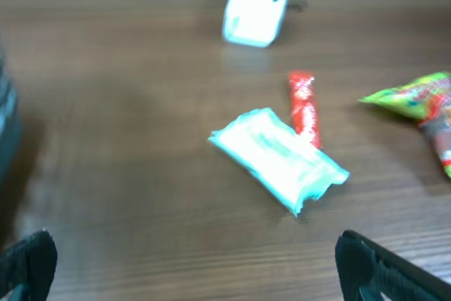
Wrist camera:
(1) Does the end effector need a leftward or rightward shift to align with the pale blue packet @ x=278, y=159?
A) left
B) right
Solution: B)
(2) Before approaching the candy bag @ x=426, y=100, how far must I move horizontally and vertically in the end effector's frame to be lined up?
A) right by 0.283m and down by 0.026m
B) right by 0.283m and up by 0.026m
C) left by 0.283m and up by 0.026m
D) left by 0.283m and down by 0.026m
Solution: A)
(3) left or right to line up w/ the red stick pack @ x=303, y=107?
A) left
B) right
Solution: B)
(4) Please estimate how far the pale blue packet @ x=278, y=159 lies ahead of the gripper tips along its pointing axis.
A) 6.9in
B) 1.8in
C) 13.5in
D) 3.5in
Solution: A)
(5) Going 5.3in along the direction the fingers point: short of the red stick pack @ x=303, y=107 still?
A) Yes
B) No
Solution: A)
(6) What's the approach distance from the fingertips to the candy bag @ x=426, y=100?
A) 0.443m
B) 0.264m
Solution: B)
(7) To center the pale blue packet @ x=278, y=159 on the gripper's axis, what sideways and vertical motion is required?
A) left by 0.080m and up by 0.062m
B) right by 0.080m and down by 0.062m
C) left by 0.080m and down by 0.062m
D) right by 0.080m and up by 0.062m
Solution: B)
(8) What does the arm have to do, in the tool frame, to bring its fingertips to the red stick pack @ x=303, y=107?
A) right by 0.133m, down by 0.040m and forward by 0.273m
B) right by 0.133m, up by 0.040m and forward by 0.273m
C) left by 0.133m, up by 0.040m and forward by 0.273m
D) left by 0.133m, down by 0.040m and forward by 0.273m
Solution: A)
